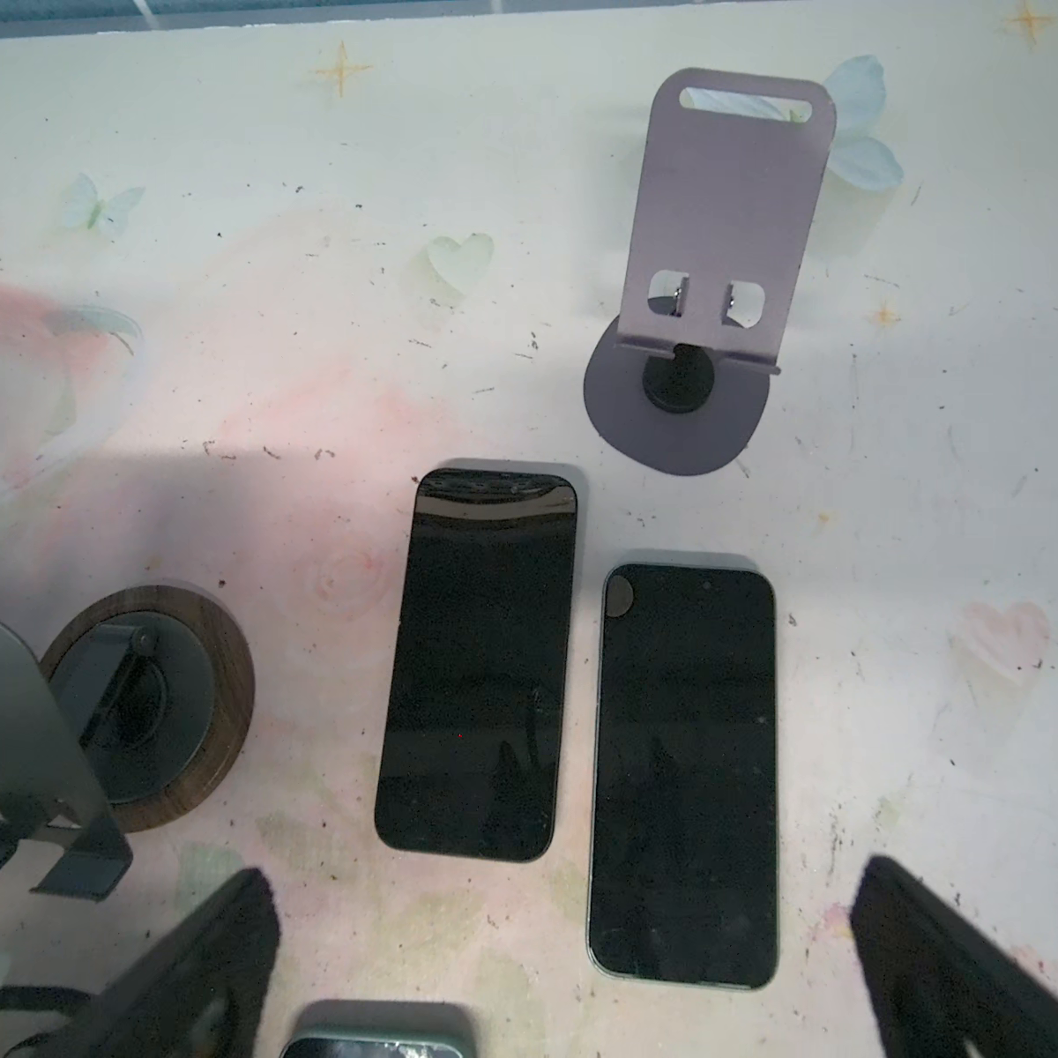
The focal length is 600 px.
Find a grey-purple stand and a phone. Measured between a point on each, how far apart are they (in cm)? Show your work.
Grey-purple stand: pixel (714, 167), depth ≈ 20.0 cm
Phone: pixel (467, 780), depth ≈ 23.9 cm
Difference in the image plane ≈ 22.4 cm
Depth difference = 23.9 - 20.0 = 3.9 cm
Straight-line distance = sqrt(difference in the image plane^2 + depth difference^2) = sqrt(22.4^2 + 3.9^2) = 22.7 cm
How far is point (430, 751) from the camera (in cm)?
24.2
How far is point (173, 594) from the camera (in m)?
0.259
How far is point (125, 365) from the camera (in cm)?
29.4
